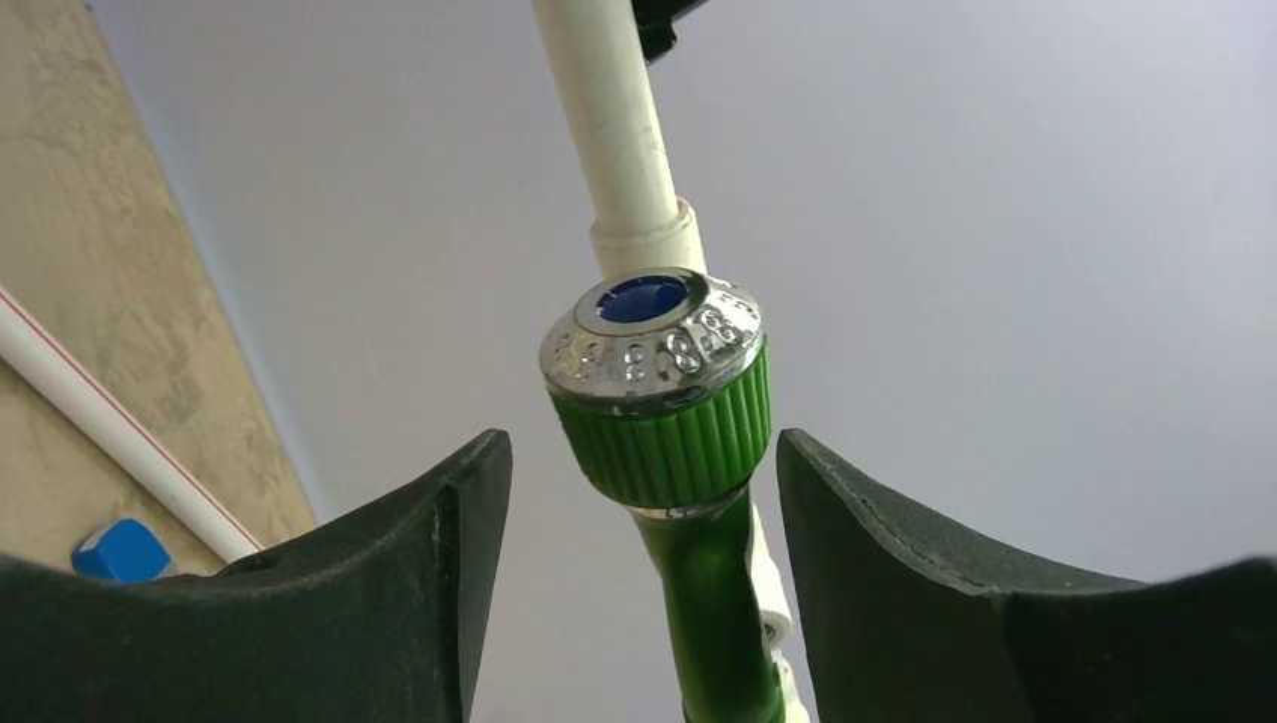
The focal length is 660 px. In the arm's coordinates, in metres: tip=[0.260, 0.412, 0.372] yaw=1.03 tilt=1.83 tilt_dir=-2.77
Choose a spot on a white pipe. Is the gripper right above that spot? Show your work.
White pipe: at (645, 234)
Going straight down, the gripper lands: left of the image
Gap right in the image ≈ -0.056 m (as if seen from straight overhead; perspective puts the point's pixel right of the landing spot)
Gap up in the image ≈ 0.045 m
Image right, in the arm's axes = (cos(yaw), sin(yaw)) = (cos(1.03), sin(1.03)) = (0.515, 0.857)
Image up, in the arm's axes = (-sin(yaw), cos(yaw)) = (-0.857, 0.515)
Move = gap right × image right + gap up × image up = -0.056 × (0.515, 0.857) + 0.045 × (-0.857, 0.515) = (-0.067, -0.025) m
New position = tip + move = (0.260, 0.412) + (-0.067, -0.025) = (0.193, 0.387) m
Length of the move = √((-0.067)² + (-0.025)²) = 0.072 m
Lined up (within 0.02 m)? 0.072 ≥ 0.02, so no
